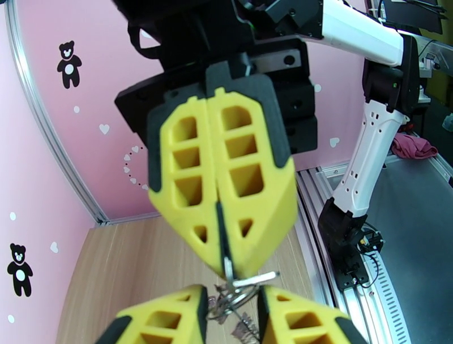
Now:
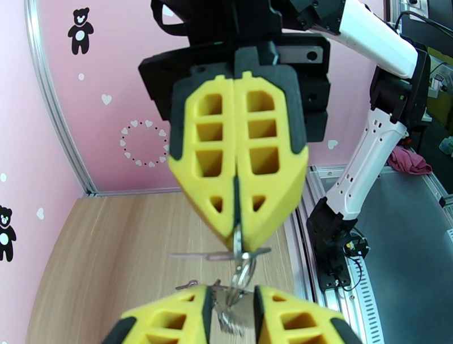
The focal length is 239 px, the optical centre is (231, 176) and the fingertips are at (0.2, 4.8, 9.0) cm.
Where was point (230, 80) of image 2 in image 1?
[203, 100]
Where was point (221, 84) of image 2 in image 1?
[194, 105]
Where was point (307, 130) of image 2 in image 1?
[290, 141]
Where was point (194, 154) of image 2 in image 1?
[173, 184]
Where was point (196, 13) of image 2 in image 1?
[162, 36]
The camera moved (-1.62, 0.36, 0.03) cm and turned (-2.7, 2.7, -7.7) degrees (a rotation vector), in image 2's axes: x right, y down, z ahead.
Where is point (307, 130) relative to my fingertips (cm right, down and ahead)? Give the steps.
In image 1: (290, 141)
Lens distortion: too large to triangulate
Depth by eye ≈ 14.1 cm
Right of the camera ≈ 4.7 cm
Down from the camera ≈ -2.9 cm
Offset = (right, down, depth) - fingertips = (4.7, -2.9, 14.1) - (0.2, 4.8, 9.0) = (4.5, -7.7, 5.1) cm
Between the fingers? no
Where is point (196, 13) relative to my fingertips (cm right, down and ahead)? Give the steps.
In image 1: (162, 36)
Lens distortion: too large to triangulate
Depth by eye ≈ 10.3 cm
Right of the camera ≈ -1.9 cm
Down from the camera ≈ -8.8 cm
Offset = (right, down, depth) - fingertips = (-1.9, -8.8, 10.3) - (0.2, 4.8, 9.0) = (-2.1, -13.6, 1.3) cm
Between the fingers? no
